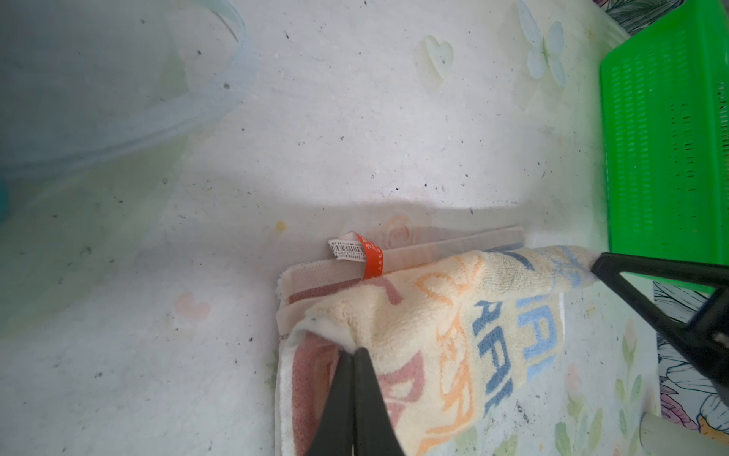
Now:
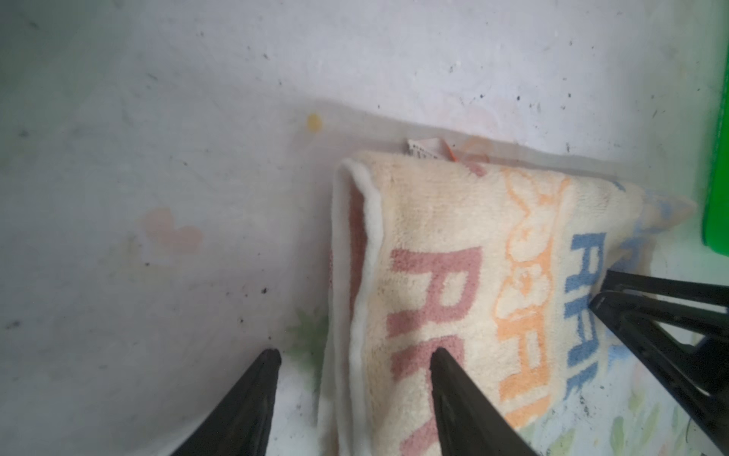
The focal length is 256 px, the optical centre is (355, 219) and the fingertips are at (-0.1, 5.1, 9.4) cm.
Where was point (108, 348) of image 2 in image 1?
[151, 386]
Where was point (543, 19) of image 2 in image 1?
[438, 132]
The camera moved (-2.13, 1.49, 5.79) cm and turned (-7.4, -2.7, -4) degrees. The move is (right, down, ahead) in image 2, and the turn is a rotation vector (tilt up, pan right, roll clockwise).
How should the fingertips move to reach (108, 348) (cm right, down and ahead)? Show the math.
Same point in image 1: (151, 386)
Lens distortion: small
Corrected for the turn = (151, 386) rotated by (7.4, 2.7, 4) degrees = (174, 325)
Disparity in x = 174 − 108 = 66 px
Pixels from centre = 174 − 355 = -181 px
Depth = (focal length × move right − pixels from centre × move ahead) ÷ disparity = (256 × (-2.13) − (-181) × 5.79) ÷ 66 = (-545.28 − (-1047.99)) ÷ 66 = 502.71 ÷ 66 = 7.6 cm
Right of the camera ≈ -7.4 cm
Down from the camera ≈ 3.6 cm
Offset = (right, down, depth) − fingertips = (-7.4, 3.6, 7.6) − (-0.1, 5.1, 9.4) = (-7.3, -1.5, -1.8) cm
Would the fingertips close on that exact spot? no
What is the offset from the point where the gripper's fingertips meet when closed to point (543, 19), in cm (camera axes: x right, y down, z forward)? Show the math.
Same point in image 1: (438, 132)
Lens distortion: small
Corrected for the turn = (438, 132) rotated by (7.4, 2.7, 4) degrees = (464, 98)
Disparity in x = 464 − 543 = -79 px
Pixels from centre = 464 − 355 = 109 px
Depth = (focal length × move right − pixels from centre × move ahead) ÷ disparity = (256 × (-2.13) − 109 × 5.79) ÷ (-79) = (-545.28 − 631.11) ÷ (-79) = -1176.39 ÷ (-79) = 14.9 cm
Right of the camera ≈ 11.0 cm
Down from the camera ≈ -10.9 cm
Offset = (right, down, depth) − fingertips = (11.0, -10.9, 14.9) − (-0.1, 5.1, 9.4) = (11.1, -16.0, 5.5) cm
Would the fingertips close on that exact spot? no
